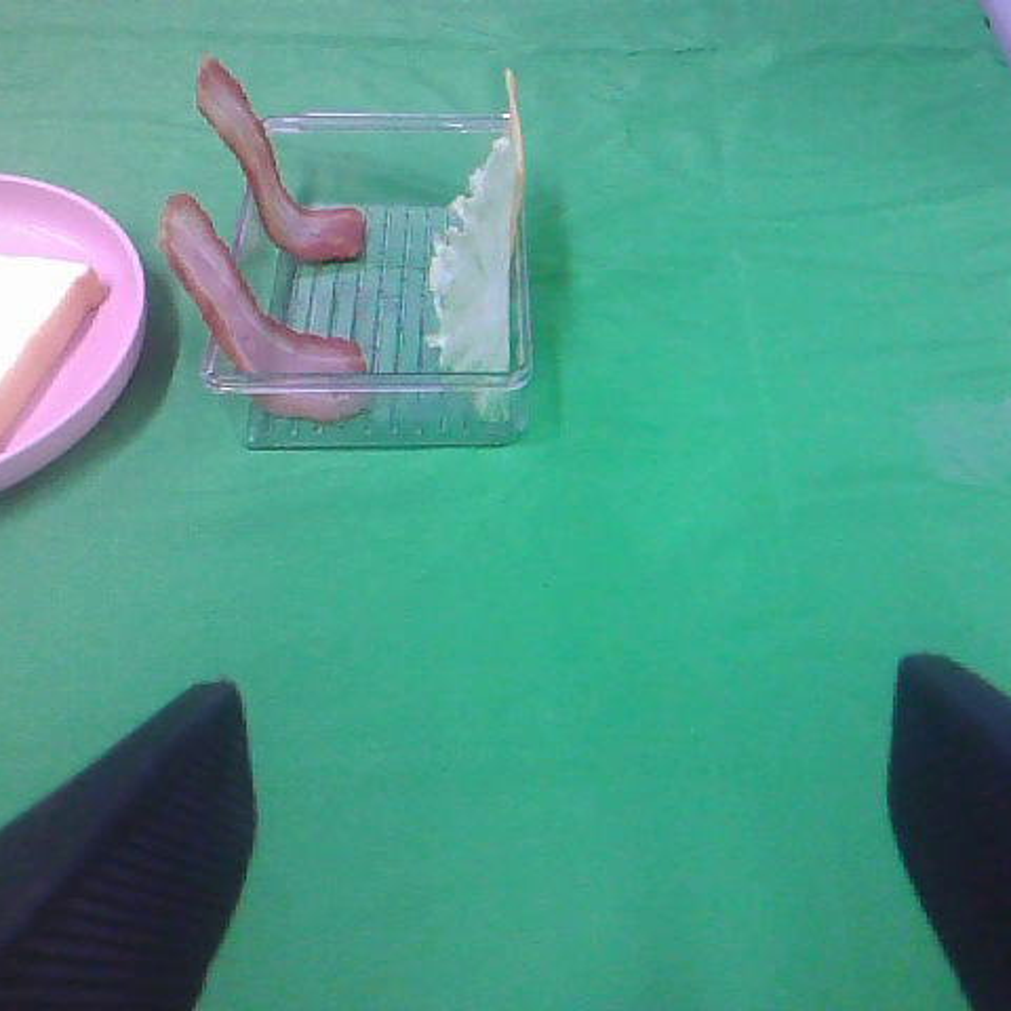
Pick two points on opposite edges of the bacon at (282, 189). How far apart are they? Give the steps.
Real size ≈ 10.3 cm
Opposite edges: (198, 99), (348, 258)
Size in the image = sqrt((348 - 198)^2 + (258 - 99)^2) = 219 px
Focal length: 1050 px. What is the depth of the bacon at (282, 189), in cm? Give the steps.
Distance = focal length * real size / size in the image = 1050 * 10.3 / 219 = 49.4 cm
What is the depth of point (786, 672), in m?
0.40
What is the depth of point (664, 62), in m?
0.67
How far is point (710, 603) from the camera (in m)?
0.42
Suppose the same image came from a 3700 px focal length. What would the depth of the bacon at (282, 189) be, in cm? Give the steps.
Distance = focal length * real size / size in the image = 3700 * 10.3 / 219 = 174.0 cm
